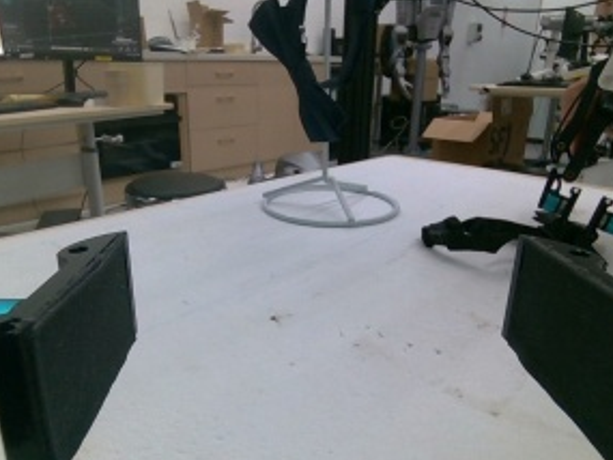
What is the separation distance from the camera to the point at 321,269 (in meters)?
0.330

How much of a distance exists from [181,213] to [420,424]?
12.48 inches

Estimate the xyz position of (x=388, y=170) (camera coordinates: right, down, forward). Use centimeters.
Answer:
(10.9, -8.0, 64.2)

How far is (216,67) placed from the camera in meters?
2.925

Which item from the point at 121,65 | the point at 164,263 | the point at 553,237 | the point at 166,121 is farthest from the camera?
the point at 166,121

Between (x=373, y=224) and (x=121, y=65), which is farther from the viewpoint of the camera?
(x=121, y=65)

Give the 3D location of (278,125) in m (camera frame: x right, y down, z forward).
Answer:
(-0.208, -0.754, 3.385)

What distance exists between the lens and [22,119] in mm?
1253

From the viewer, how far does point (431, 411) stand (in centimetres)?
19.7

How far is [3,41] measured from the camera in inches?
59.02

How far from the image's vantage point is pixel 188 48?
2.873 meters

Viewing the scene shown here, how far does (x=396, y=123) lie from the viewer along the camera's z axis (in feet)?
12.143

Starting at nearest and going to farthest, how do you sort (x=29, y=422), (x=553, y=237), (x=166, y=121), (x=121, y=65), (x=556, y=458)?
(x=29, y=422)
(x=556, y=458)
(x=553, y=237)
(x=121, y=65)
(x=166, y=121)

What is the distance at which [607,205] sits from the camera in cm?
35.5

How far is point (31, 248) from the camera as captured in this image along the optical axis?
1.152 feet

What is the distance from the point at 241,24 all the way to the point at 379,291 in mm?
3380

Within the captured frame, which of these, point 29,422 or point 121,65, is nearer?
point 29,422

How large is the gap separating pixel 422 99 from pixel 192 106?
5.963ft

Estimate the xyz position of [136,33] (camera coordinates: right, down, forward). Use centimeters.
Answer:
(-68.6, -79.3, 184.1)

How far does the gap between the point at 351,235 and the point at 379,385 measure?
200 mm

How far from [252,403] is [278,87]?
3289 millimetres

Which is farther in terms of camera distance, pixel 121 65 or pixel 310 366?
pixel 121 65

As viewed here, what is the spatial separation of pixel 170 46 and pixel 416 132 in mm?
1874
